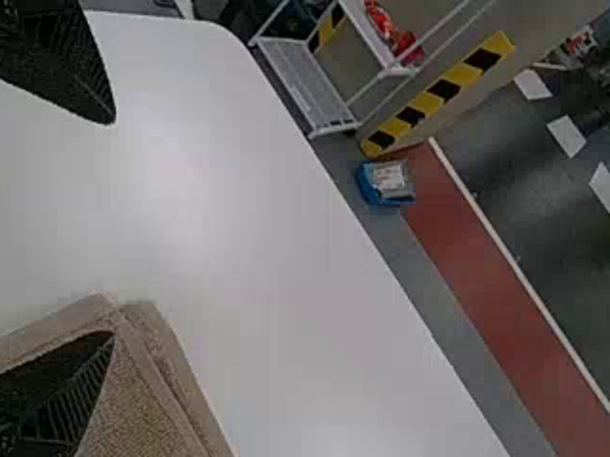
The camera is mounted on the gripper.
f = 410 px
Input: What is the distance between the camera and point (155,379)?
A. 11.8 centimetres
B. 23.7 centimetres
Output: B
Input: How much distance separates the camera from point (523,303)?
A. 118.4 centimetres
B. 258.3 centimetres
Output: B
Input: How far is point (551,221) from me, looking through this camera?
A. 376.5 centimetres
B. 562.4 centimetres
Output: A
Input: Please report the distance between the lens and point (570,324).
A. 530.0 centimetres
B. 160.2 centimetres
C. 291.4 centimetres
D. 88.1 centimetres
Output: C
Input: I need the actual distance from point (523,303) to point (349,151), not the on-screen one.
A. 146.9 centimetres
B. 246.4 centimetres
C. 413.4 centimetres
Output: A
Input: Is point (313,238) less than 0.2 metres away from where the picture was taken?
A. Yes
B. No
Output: B
